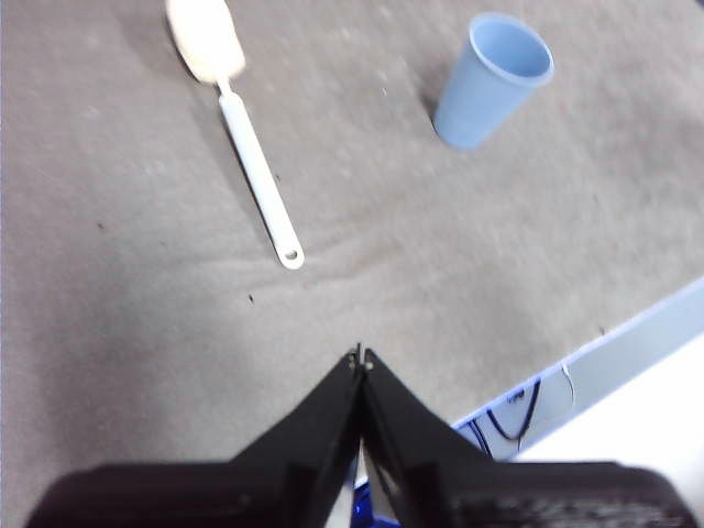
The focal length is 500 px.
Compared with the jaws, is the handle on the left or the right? left
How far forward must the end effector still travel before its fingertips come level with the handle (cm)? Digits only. 28.1
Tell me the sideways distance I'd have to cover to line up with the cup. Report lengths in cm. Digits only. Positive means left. -13.8
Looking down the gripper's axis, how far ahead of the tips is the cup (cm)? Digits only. 41.0
